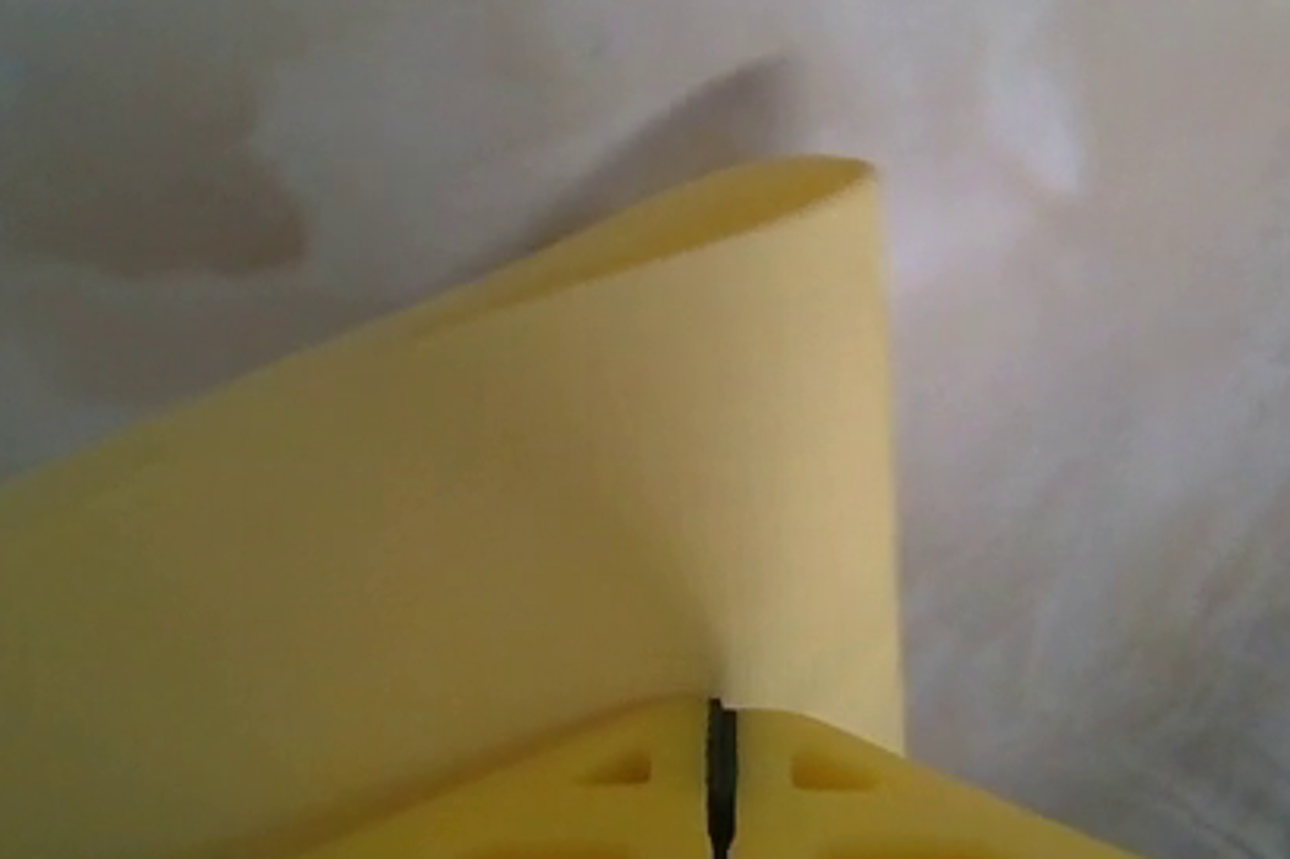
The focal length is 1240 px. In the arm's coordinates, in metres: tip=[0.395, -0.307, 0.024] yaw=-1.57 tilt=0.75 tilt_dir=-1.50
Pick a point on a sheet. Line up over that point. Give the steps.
Sheet: pixel (457, 501)
Going straight down, the gripper lands at: (681, 735)
Offset right in the image: about -0.019 m
Offset up in the image: about 0.031 m
Image right, in the arm's axes = (cos(yaw), sin(yaw)) = (cos(-1.57), sin(-1.57)) = (0.001, -1.000)
Image up, in the arm's axes = (-sin(yaw), cos(yaw)) = (1.000, 0.001)
Move = offset right * image right + offset up * image up = -0.019 * (0.001, -1.000) + 0.031 * (1.000, 0.001) = (0.031, 0.019) m
Target = tip + move = (0.395, -0.307) + (0.031, 0.019) = (0.426, -0.288) m
Length of the move = sqrt(0.031^2 + 0.019^2) = 0.036 m
Already lined up (within 0.02 m)? 0.036 >= 0.02, so no
